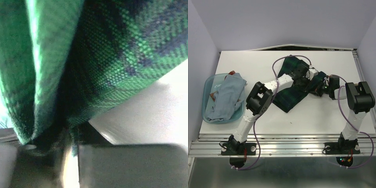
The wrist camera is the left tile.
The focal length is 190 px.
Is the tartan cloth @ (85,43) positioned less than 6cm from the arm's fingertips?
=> nope
